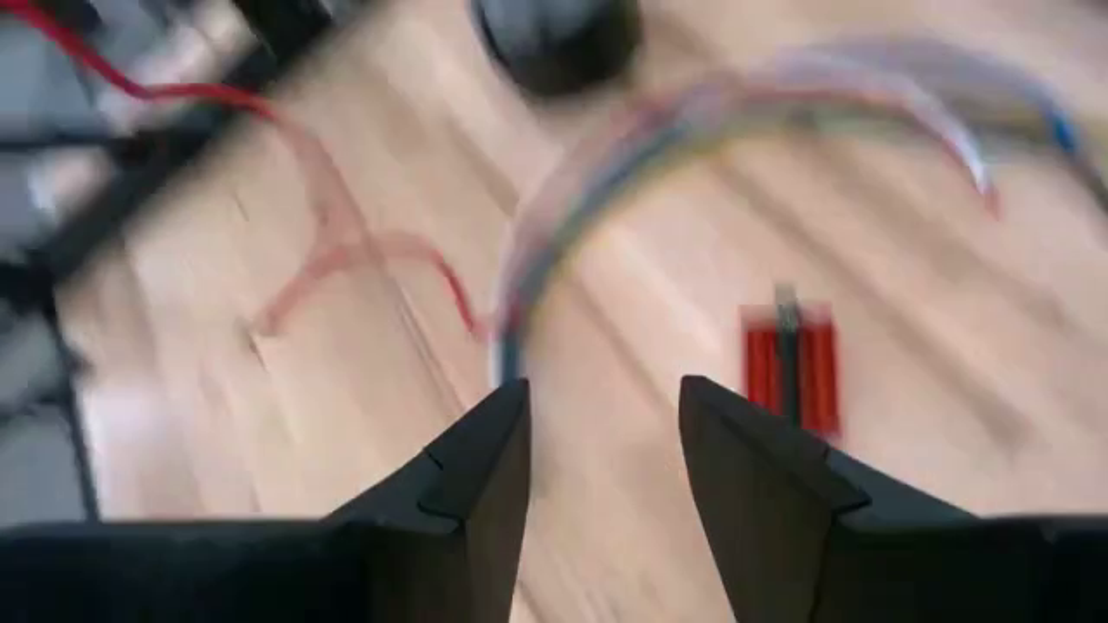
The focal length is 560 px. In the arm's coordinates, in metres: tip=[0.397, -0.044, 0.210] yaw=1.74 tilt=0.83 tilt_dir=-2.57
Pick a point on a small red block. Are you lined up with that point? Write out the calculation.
Small red block: pixel (793, 367)
Going straight down, the gripper lands at: (734, 483)
Offset right in the image ≈ 0.036 m
Offset up in the image ≈ 0.053 m
Image right, in the arm's axes = (cos(yaw), sin(yaw)) = (cos(1.74), sin(1.74)) = (-0.168, 0.986)
Image up, in the arm's axes = (-sin(yaw), cos(yaw)) = (-0.986, -0.168)
Move = offset right × image right + offset up × image up = 0.036 × (-0.168, 0.986) + 0.053 × (-0.986, -0.168) = (-0.058, 0.027) m
Target = tip + move = (0.397, -0.044) + (-0.058, 0.027) = (0.339, -0.017) m
Distance to move = √((-0.058)² + 0.027²) = 0.064 m
Lined up (within 0.02 m)? 0.064 ≥ 0.02, so no
